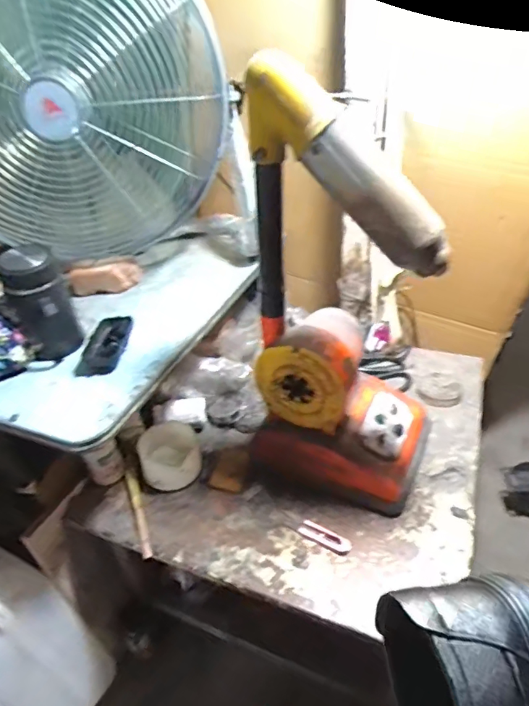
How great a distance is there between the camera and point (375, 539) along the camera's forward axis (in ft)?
1.960

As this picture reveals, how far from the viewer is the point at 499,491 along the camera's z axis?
3.423 ft

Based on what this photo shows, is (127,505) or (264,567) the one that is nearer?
(264,567)

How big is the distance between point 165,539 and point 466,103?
0.778m

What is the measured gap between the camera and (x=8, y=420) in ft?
1.832

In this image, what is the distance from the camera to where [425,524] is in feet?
1.993

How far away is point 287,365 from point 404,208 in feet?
0.786

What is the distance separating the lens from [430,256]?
18.22 inches

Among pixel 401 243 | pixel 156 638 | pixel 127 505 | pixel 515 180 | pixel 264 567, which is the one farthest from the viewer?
pixel 156 638

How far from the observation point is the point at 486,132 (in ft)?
2.346

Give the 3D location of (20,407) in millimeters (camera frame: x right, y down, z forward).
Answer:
(-313, 69, 583)

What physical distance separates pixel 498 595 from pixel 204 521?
0.437 m

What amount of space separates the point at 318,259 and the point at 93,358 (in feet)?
1.850

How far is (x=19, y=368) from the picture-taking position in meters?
0.627

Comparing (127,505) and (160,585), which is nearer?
(127,505)

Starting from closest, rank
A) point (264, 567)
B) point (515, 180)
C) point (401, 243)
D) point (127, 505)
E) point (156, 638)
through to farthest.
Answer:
point (401, 243) → point (264, 567) → point (127, 505) → point (515, 180) → point (156, 638)

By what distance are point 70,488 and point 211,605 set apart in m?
0.368

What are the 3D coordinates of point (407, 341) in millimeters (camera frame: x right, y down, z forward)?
(309, -25, 984)

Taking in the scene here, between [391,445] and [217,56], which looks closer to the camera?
[391,445]

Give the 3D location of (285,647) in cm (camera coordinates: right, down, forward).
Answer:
(3.7, 53.2, 82.2)

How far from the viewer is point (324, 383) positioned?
574 mm

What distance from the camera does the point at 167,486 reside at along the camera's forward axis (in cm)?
67.9

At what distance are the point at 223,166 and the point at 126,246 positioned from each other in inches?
9.12
